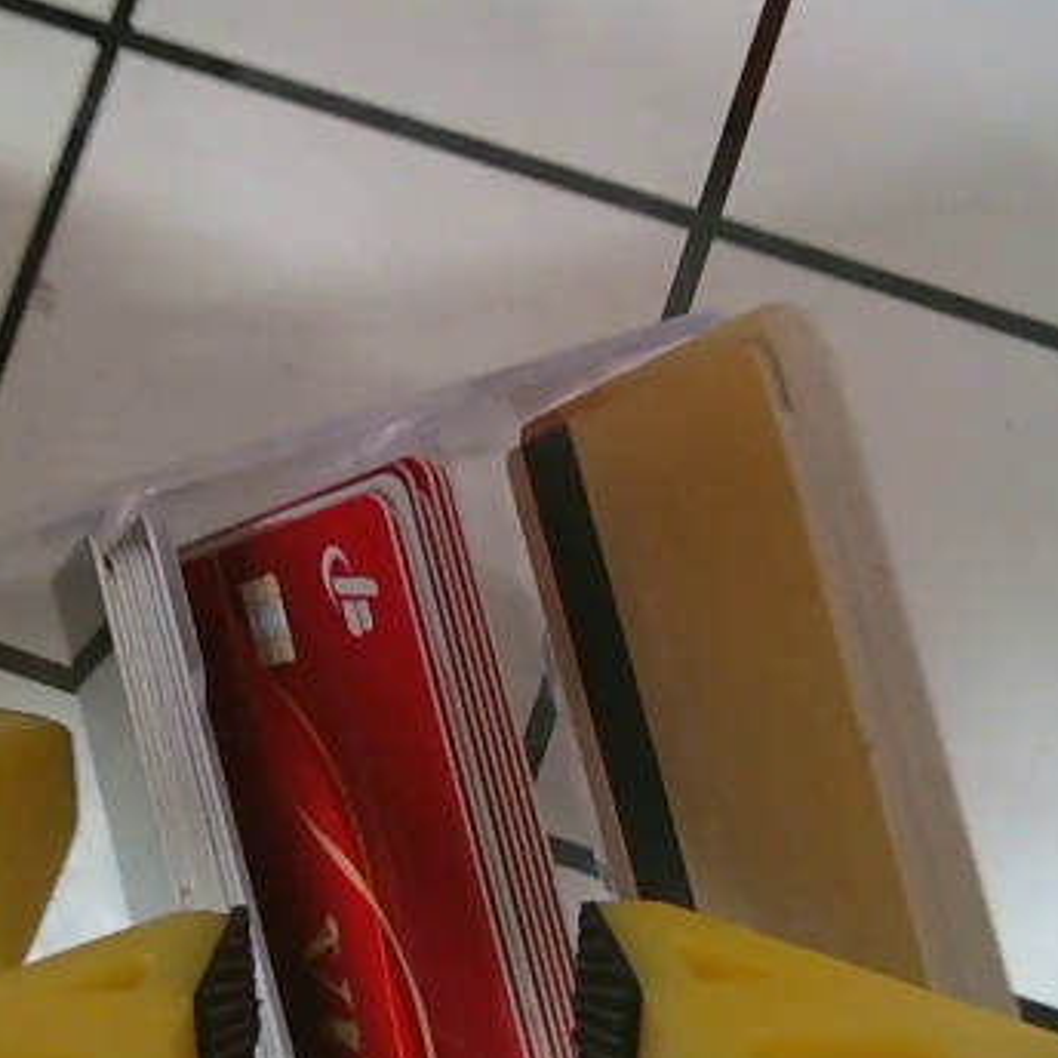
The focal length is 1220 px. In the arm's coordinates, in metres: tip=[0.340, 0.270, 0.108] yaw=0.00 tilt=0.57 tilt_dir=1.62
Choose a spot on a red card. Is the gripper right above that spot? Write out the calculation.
Red card: at (324, 696)
Going straight down, the gripper lands at: (425, 889)
Gap right in the image ≈ -0.011 m
Gap up in the image ≈ 0.020 m
Image right, in the arm's axes = (cos(yaw), sin(yaw)) = (cos(0.00), sin(0.00)) = (1.000, 0.000)
Image up, in the arm's axes = (-sin(yaw), cos(yaw)) = (0.000, 1.000)
Move = gap right · image right + gap up · image up = -0.011 · (1.000, 0.000) + 0.020 · (0.000, 1.000) = (-0.011, 0.020) m
Goal = tip + move = (0.340, 0.270) + (-0.011, 0.020) = (0.329, 0.290) m
Distance to move = √((-0.011)² + 0.020²) = 0.023 m
Lined up (within 0.02 m)? 0.023 ≥ 0.02, so no
